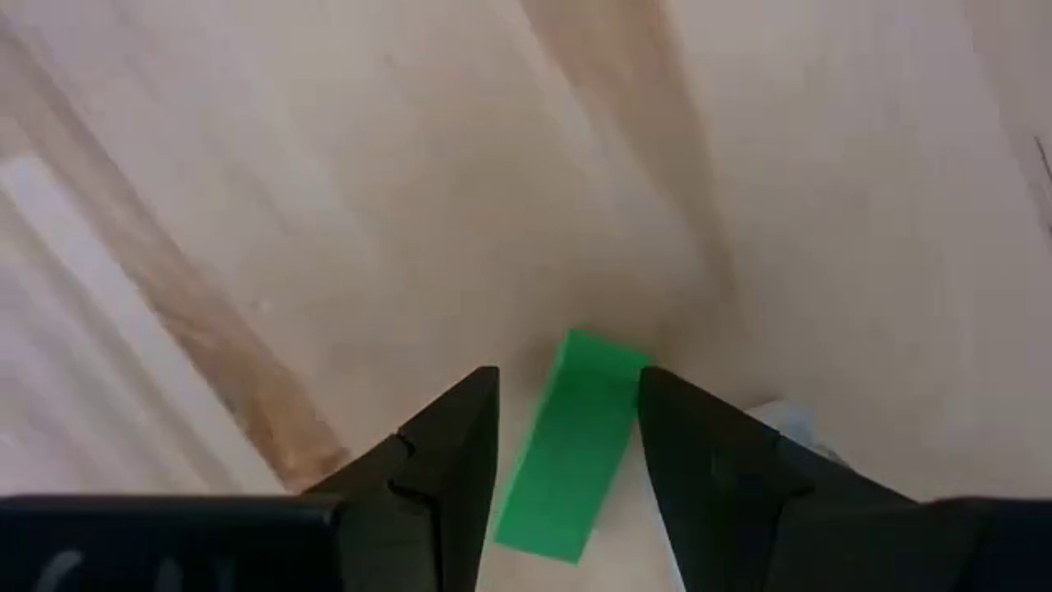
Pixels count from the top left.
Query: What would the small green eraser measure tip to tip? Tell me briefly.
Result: At its longest, the small green eraser measures roughly 51 mm.
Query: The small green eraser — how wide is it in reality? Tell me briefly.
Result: The small green eraser has a width of 22 mm.
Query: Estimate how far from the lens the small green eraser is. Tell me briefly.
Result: The small green eraser sits 119 mm from the camera.
